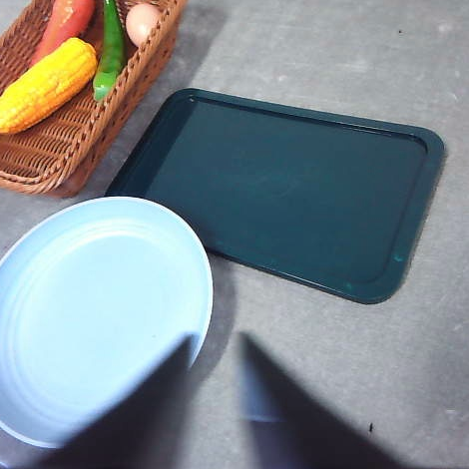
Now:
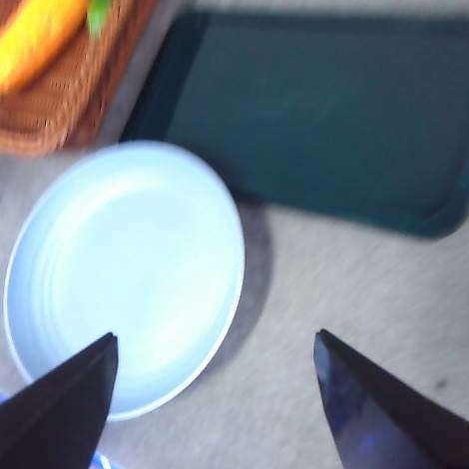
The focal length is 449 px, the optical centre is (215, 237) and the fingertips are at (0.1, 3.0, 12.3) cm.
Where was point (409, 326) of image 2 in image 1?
[347, 376]
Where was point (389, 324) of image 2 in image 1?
[330, 373]
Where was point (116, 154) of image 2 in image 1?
[102, 203]
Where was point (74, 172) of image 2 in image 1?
[59, 216]
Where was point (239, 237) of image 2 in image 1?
[209, 286]
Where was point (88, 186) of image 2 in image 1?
[71, 230]
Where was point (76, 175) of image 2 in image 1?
[61, 219]
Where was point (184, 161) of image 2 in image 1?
[165, 215]
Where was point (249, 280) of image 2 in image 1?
[213, 326]
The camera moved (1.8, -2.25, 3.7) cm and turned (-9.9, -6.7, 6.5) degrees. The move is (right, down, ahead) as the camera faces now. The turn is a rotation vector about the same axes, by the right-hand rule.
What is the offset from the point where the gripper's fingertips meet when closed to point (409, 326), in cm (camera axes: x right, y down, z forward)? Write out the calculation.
Match in image 1: (347, 376)
Lens distortion: small
With the camera's turn undone = (347, 376) rotated by (9.9, 6.7, -6.5) degrees = (411, 280)
Parallax in y = 280 − 326 = -46 px
Pixels from centre = 280 − 237 = 43 px
Depth = (focal length × move down − pixels from centre × move ahead) / parallax = (449 × (-2.25) − 43 × 3.7) / (-46) = (-1010.25 − 159.1) / (-46) = -1169.35 / (-46) = 25.4 cm
Right of the camera = (x − centre x) × depth / focal length = (409 − 215) × 25.4 / 449 = 11.0 cm
Down from the camera = (y − centre y) × depth / focal length = (326 − 237) × 25.4 / 449 = 5.0 cm
From the fingertips = (right, down, depth) − fingertips = (11.0, 5.0, 25.4) − (0.1, 3.0, 12.3) = (10.9, 2.0, 13.1) cm
Would closing now pinch that exact spot? no
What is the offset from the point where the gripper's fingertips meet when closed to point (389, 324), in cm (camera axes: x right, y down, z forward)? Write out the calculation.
Match in image 1: (330, 373)
Lens distortion: small
With the camera's turn undone = (330, 373) rotated by (9.9, 6.7, -6.5) degrees = (393, 279)
Parallax in y = 279 − 324 = -45 px
Pixels from centre = 279 − 237 = 42 px
Depth = (focal length × move down − pixels from centre × move ahead) / parallax = (449 × (-2.25) − 42 × 3.7) / (-45) = (-1010.25 − 155.4) / (-45) = -1165.65 / (-45) = 25.9 cm
Right of the camera = (x − centre x) × depth / focal length = (389 − 215) × 25.9 / 449 = 10.0 cm
Down from the camera = (y − centre y) × depth / focal length = (324 − 237) × 25.9 / 449 = 5.0 cm
From the fingertips = (right, down, depth) − fingertips = (10.0, 5.0, 25.9) − (0.1, 3.0, 12.3) = (9.9, 2.0, 13.6) cm
Would closing now pinch that exact spot? no
